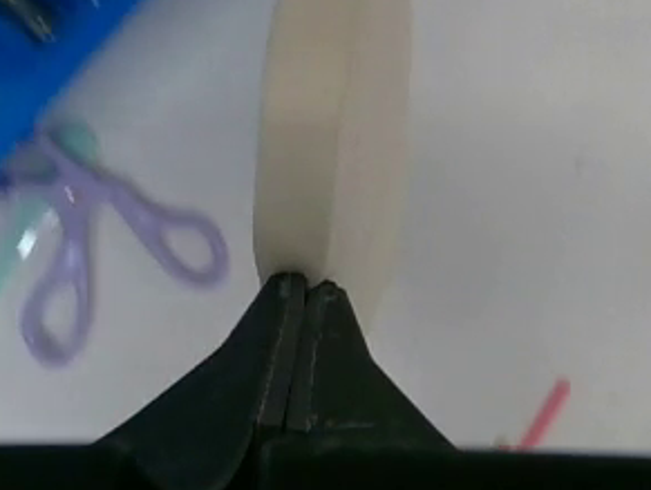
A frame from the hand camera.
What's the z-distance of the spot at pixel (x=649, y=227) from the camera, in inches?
17.0 in
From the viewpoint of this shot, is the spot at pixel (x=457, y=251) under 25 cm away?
no
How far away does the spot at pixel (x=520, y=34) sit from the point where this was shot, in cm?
39.1 cm
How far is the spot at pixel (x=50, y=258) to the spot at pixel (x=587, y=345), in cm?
25.6 cm
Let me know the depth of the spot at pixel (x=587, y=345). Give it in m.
0.433 m
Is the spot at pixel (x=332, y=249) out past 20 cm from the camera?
no
